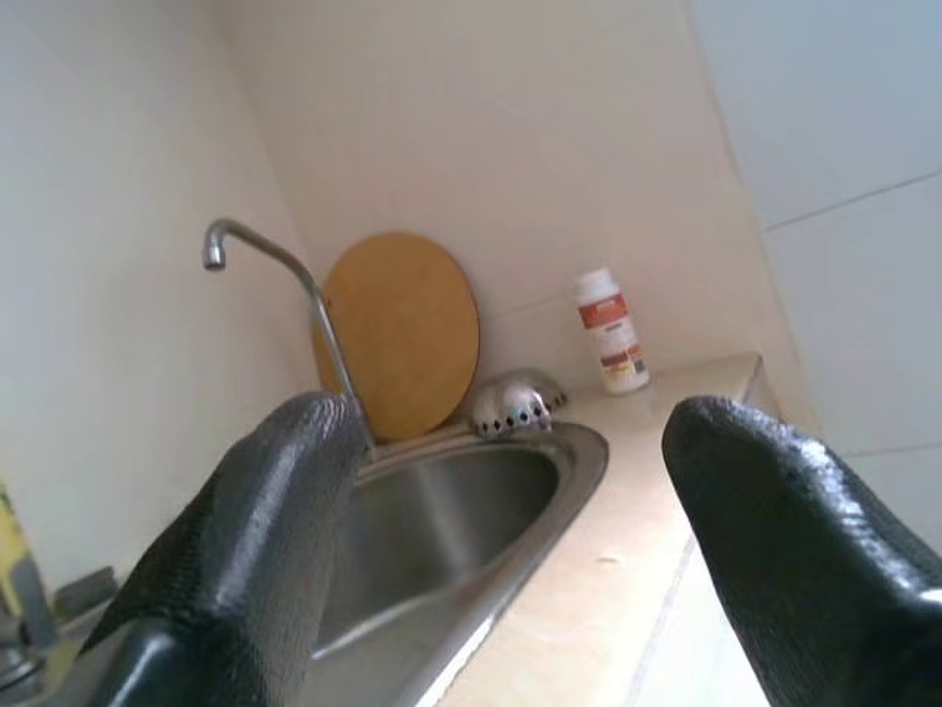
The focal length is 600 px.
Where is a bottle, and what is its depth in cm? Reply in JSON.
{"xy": [599, 301], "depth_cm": 63.3}
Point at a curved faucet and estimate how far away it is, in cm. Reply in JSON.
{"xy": [224, 227], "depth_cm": 66.1}
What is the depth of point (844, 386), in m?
0.601
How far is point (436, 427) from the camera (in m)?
0.798
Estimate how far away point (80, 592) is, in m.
0.555
